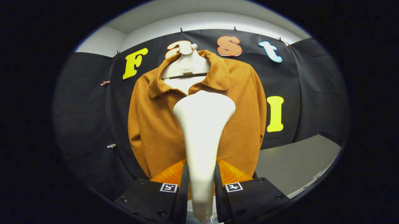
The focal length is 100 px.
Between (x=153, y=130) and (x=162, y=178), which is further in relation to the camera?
(x=153, y=130)

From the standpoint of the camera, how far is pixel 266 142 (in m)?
0.700

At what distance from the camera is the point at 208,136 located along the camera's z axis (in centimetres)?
11.9

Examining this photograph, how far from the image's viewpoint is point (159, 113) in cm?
26.8

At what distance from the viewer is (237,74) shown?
9.67 inches

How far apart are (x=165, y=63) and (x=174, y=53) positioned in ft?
1.678

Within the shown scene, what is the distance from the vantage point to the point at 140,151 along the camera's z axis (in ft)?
0.896

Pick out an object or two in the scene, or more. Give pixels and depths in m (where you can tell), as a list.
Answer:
- shirt (156,124): 0.268 m
- white hanger (185,66)
- steamer (203,130): 0.120 m
- grey table (295,162)

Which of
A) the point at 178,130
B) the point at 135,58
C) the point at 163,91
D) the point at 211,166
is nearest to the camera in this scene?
the point at 211,166

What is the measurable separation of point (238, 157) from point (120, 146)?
3.339 ft

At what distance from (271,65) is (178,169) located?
956mm

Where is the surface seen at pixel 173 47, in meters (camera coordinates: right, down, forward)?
(-0.223, -0.630, 0.602)

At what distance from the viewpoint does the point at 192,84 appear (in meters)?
0.250

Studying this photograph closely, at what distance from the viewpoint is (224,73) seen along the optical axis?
0.236 meters

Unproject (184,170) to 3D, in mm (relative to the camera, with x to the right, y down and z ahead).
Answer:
(-20, 71, 99)

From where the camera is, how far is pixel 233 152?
25.1 cm

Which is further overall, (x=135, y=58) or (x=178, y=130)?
(x=135, y=58)

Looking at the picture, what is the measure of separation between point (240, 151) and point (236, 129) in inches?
2.84
